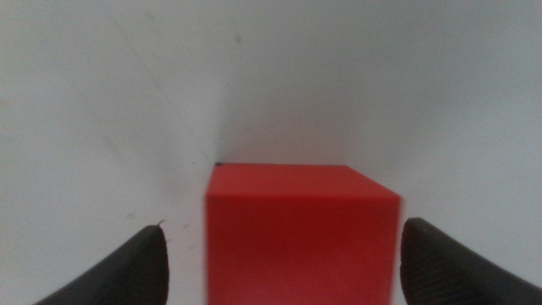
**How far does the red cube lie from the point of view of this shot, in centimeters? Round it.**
Looks like 11 centimeters.

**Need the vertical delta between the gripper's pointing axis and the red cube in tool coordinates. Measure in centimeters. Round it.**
Nudge it 1 centimeter up.

